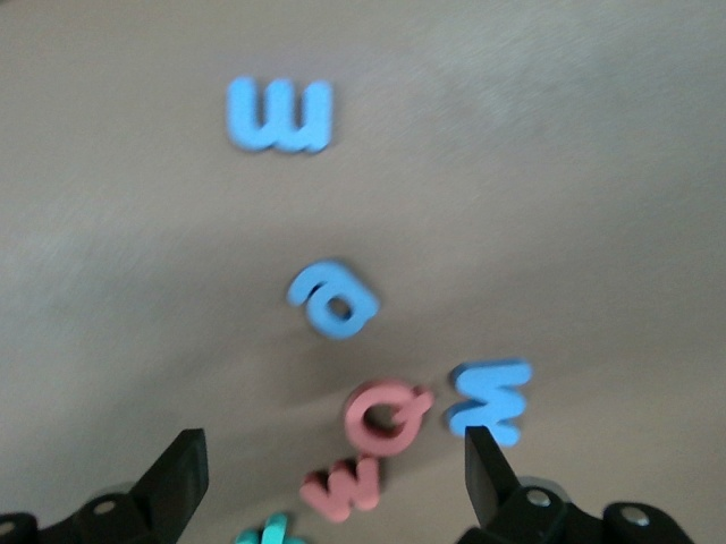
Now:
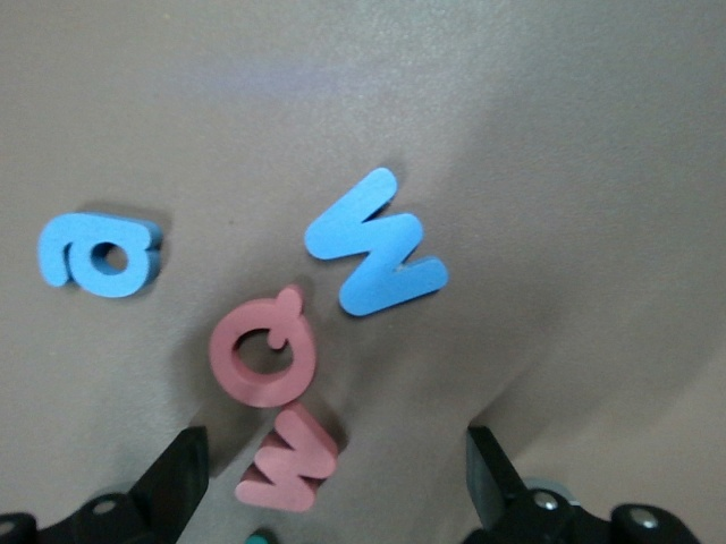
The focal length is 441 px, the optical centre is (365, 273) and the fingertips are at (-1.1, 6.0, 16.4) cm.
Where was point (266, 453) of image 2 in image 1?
[340, 475]
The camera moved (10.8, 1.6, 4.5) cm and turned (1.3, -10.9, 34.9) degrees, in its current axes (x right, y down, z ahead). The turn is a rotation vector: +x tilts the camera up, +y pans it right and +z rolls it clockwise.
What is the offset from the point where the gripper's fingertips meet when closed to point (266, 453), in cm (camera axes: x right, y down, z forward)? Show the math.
In image 1: (340, 475)
Lens distortion: small
Corrected for the turn = (340, 475) rotated by (-1.3, 10.9, -34.9) degrees = (549, 445)
Shift in x = 549 - 266 = 283 px
Pixels from centre = 549 - 365 = 184 px
Depth = (focal length * move right - pixels from centre * move ahead) / shift = (441 * 10.8 - 184 * 4.5) / 283 = (4762.8 - 828) / 283 = 3934.8 / 283 = 13.9 cm
Right of the camera = (x - centre x) * depth / focal length = (266 - 365) * 13.9 / 441 = -3.1 cm
Down from the camera = (y - centre y) * depth / focal length = (453 - 273) * 13.9 / 441 = 5.7 cm
Offset = (right, down, depth) - fingertips = (-3.1, 5.7, 13.9) - (-1.1, 6.0, 16.4) = (-2.0, -0.3, -2.5) cm
Between the fingers? maybe
